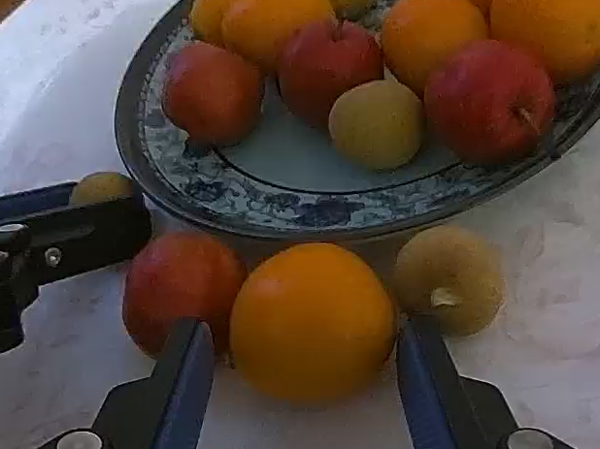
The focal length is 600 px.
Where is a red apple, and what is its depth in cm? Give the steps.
Location: (210, 99)
Opposite edges: (164, 85), (261, 106)
Span in pixels = √((261 - 164)² + (106 - 85)²) = 99 px
Real span ≈ 3.1 cm
Depth = focal length · real span / span in pixels = 600 · 3.1 / 99 = 18.8 cm
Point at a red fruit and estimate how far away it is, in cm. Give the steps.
Location: (490, 99)
Opposite edges: (449, 59), (535, 145)
Span in pixels = √((535 - 449)² + (145 - 59)²) = 122 px
Real span ≈ 2.9 cm
Depth = focal length · real span / span in pixels = 600 · 2.9 / 122 = 14.3 cm
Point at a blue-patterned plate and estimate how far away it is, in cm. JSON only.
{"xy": [281, 186], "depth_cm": 17.2}
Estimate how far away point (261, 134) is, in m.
0.189
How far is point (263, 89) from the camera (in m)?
0.184
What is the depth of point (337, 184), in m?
0.166
